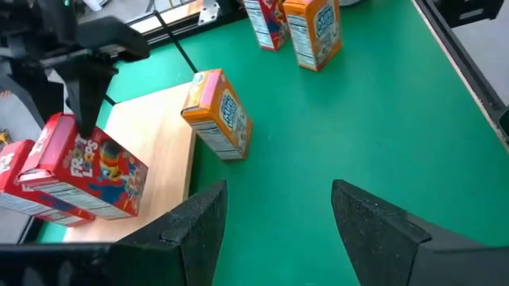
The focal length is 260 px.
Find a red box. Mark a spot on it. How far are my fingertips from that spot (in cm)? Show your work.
Where the fingertips would meet: pixel (280, 190), depth ≈ 11.0 cm
Red box: pixel (83, 170), depth ≈ 26.1 cm
Ahead = object depth - fingertip depth = 26.1 - 11.0 = 15.1 cm
Right of the fingertips ≈ -18.7 cm
Down from the fingertips ≈ 0.6 cm
Distance = √(ahead² + right² + down²) = √(15.1² + (-18.7)² + 0.6²) = 24.0 cm
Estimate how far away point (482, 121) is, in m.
0.314
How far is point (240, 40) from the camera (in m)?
0.568
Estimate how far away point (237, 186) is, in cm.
37.7
